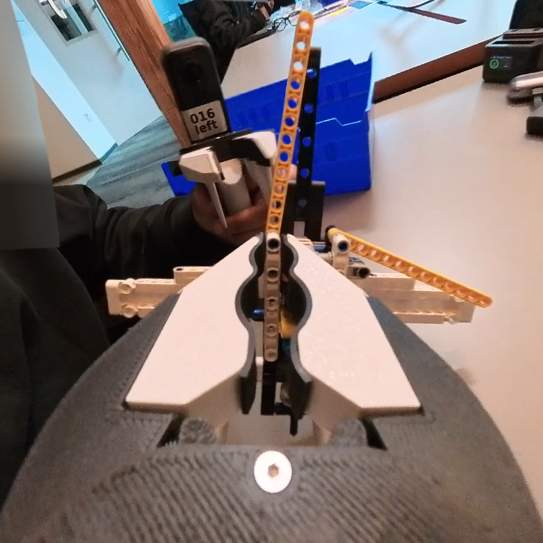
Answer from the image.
how far away is the surface at (312, 261) from the camera in this shot Approx. 11.1 cm.
What is the distance between the surface at (72, 158) and the surface at (53, 274), measured point to point? Approx. 418.9 cm.
Find the distance between the surface at (53, 274) and the camera. Approx. 32.5 cm.
What's the range from the camera to the surface at (72, 158)? Approx. 363.8 cm.
At what distance from the camera does the surface at (15, 328) appear? Approx. 27.3 cm.
Could you estimate how far the surface at (11, 415) is from the camera? Approx. 24.2 cm.
camera to the surface at (43, 46) distance pls Approx. 316.8 cm.
i need the depth for the surface at (166, 294) Approx. 16.8 cm.
